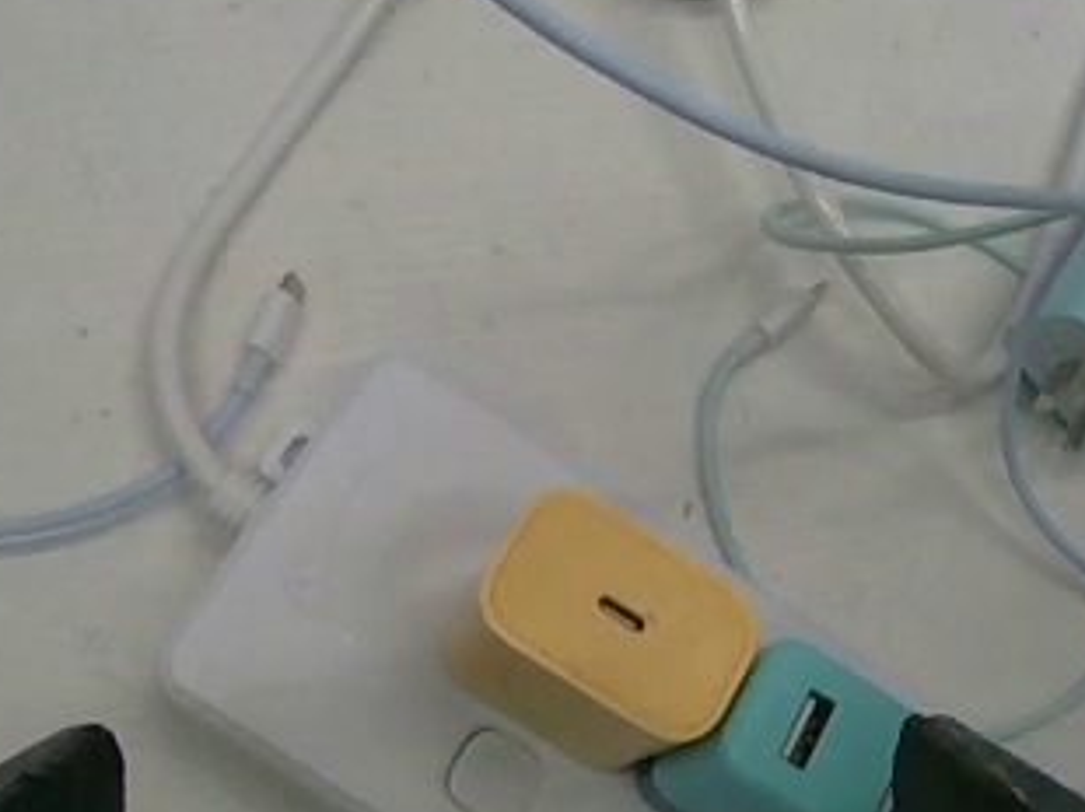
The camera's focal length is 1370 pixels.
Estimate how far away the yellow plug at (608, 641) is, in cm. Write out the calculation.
True size: about 4.1 cm
Edges: (492, 567), (722, 714)
Size in pixels = sqrt((722 - 492)^2 + (714 - 567)^2) = 273 px
Depth = focal length * true size / size in pixels = 1370 * 4.1 / 273 = 20.6 cm
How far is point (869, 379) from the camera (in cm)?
31.8
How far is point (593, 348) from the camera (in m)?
0.30
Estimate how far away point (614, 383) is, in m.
0.30
